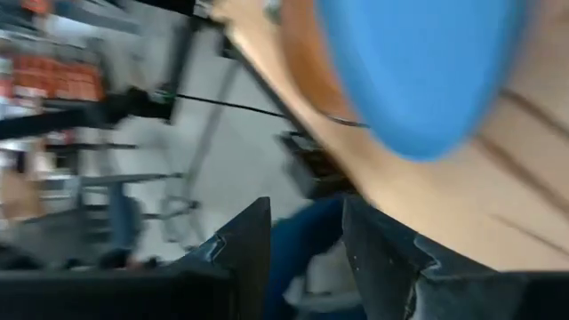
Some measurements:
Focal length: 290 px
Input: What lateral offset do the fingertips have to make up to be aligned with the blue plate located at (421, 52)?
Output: Right by 8.4 cm.
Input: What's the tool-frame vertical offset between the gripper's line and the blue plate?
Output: Up by 5.5 cm.
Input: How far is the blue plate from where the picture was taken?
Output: Around 19.7 cm.
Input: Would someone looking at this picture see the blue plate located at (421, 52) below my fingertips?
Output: No.
